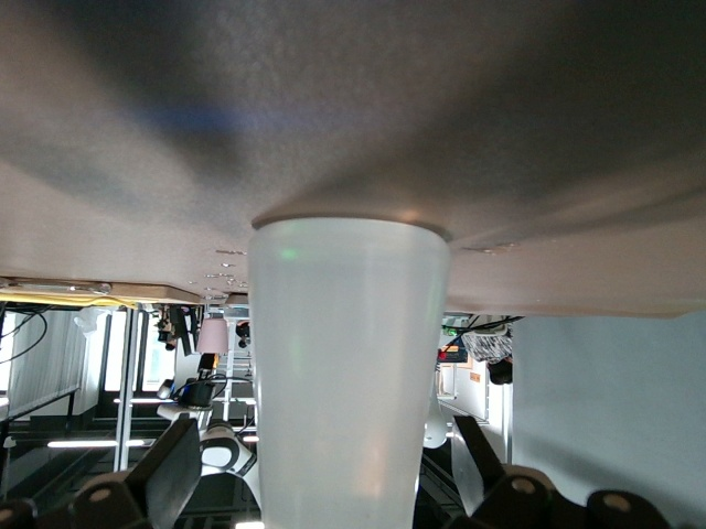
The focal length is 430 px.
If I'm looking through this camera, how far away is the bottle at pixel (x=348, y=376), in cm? 12.3
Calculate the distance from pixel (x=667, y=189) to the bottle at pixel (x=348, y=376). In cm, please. 9.0
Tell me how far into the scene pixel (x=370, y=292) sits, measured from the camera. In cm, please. 12.2
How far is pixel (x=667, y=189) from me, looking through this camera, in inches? 3.5
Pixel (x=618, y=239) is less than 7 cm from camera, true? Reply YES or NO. NO
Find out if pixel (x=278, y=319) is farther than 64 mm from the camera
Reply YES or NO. YES
